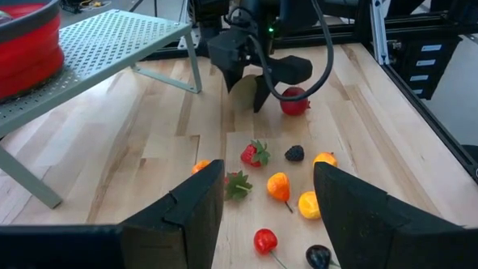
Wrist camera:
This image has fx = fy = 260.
The lateral correction needed for the dark berry @ (294, 155) is to the right.
Looking through the wrist camera, the vertical separation between the gripper's forward line and the red fruit @ (265, 240) is 5.9 inches down.
In the pointing direction, the distance still to close between the jaws and the dark berry @ (294, 155) is 9.1 inches.
Looking down the gripper's axis, the fingertips are behind the red fruit @ (265, 240) by 4.7 inches.
